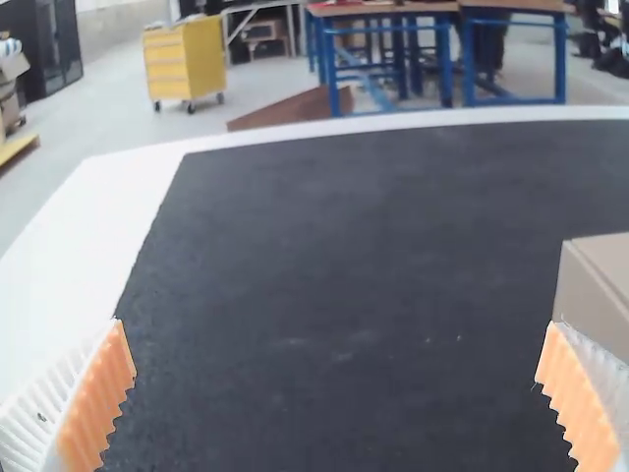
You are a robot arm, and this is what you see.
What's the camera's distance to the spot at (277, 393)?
Roughly 0.385 meters from the viewpoint.

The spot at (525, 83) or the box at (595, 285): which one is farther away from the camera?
the spot at (525, 83)

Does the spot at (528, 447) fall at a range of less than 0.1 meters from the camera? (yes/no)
no

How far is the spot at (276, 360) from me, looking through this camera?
0.420 meters from the camera.

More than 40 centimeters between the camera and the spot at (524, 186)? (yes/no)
yes

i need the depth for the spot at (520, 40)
Depth: 6.627 meters.

